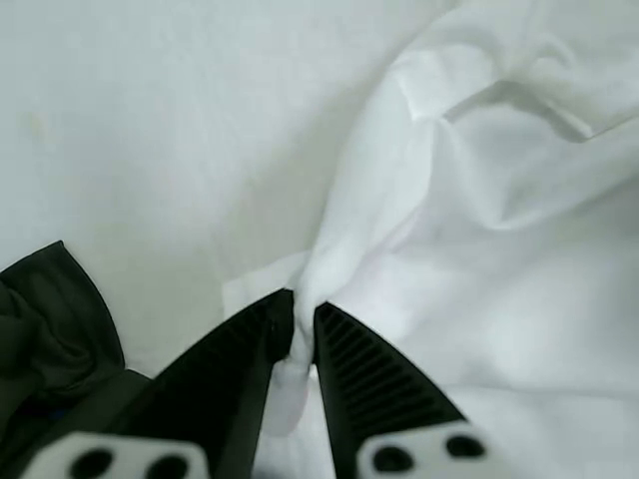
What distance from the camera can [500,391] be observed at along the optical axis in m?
0.17

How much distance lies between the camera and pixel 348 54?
0.681ft

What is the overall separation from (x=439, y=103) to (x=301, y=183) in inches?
2.95

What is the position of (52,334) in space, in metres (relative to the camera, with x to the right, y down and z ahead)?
(-0.136, 0.054, 0.242)

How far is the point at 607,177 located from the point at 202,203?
17.3cm

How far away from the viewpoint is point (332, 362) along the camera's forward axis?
0.335ft

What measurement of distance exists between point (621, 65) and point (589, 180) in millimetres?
40

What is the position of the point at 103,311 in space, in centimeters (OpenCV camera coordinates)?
(-11.2, 4.2, 24.7)

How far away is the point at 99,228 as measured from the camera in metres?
0.25

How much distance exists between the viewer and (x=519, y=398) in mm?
167

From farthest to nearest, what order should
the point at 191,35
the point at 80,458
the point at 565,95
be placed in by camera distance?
the point at 191,35 → the point at 565,95 → the point at 80,458

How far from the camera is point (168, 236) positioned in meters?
0.23

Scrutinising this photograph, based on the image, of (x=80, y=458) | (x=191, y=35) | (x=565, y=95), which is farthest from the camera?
(x=191, y=35)

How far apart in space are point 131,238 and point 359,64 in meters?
0.14

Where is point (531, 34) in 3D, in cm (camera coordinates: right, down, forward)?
(7.9, -7.1, 16.2)

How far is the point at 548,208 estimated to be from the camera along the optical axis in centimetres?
16.2

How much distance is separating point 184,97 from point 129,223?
0.07 metres

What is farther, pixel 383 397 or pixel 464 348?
pixel 464 348

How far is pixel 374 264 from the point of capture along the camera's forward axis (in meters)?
0.17

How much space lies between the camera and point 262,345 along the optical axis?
0.361 ft

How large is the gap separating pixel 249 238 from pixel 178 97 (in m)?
0.08

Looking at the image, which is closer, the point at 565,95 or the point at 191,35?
the point at 565,95

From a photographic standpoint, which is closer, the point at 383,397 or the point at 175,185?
the point at 383,397
